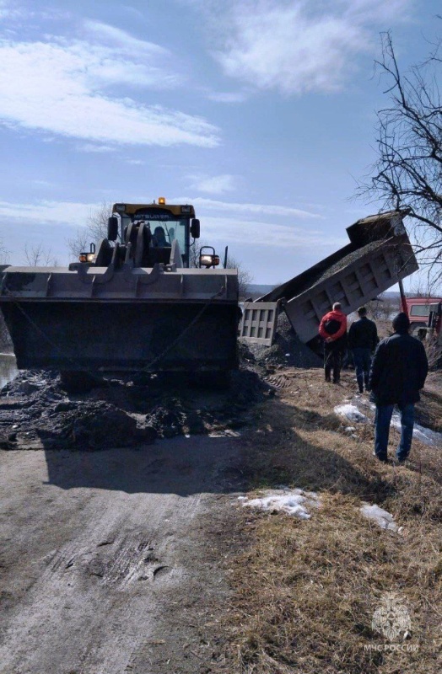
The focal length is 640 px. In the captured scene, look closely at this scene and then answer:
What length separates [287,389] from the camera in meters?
11.6

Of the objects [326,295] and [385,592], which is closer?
[385,592]

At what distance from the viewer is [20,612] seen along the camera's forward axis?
11.7 ft

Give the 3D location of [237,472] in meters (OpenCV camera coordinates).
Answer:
(0.16, 1.34, 6.32)

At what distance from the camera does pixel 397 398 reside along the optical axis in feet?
22.9

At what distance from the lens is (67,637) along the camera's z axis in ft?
11.0

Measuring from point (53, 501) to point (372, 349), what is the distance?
7.60 metres

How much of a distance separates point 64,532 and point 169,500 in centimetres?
108

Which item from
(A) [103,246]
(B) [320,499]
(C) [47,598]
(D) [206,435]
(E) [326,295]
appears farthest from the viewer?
(E) [326,295]

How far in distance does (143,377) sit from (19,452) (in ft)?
10.0

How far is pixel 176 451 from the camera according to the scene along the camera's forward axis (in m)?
7.07

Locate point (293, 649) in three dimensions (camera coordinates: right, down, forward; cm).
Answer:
(37, 163, 332)

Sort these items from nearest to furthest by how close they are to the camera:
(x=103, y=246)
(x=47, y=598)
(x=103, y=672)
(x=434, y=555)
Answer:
(x=103, y=672) → (x=47, y=598) → (x=434, y=555) → (x=103, y=246)

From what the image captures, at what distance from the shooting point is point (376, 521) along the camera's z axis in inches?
204

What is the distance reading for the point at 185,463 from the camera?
21.7 ft

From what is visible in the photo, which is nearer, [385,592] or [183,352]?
[385,592]

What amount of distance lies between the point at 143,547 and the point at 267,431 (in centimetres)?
369

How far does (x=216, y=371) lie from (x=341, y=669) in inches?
234

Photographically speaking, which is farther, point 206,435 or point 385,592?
point 206,435

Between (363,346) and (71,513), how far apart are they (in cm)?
751

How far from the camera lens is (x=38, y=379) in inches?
439

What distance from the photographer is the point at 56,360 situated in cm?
872

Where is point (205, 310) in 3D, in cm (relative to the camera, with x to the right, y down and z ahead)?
(-21, -35, 848)
